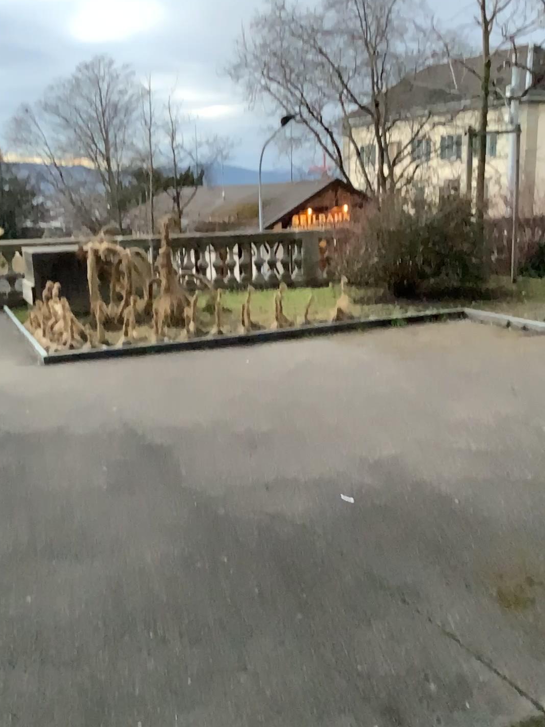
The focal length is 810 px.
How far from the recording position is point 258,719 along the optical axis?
7.71ft

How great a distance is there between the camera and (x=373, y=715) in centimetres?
236

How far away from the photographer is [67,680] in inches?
101

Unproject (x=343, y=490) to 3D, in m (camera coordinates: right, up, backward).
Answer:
(0.37, -0.67, -4.27)

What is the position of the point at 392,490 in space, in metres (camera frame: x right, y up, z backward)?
(0.63, -0.67, -4.24)

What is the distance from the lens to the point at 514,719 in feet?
7.64

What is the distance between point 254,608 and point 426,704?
0.81 meters

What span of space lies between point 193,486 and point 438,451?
4.95ft

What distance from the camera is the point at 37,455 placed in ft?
16.3

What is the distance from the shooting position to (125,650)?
273 centimetres

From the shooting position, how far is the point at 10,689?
252cm

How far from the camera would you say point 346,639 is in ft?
9.11

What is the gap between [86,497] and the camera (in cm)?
424

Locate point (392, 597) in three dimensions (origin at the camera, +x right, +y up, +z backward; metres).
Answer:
(0.46, -0.89, -3.07)
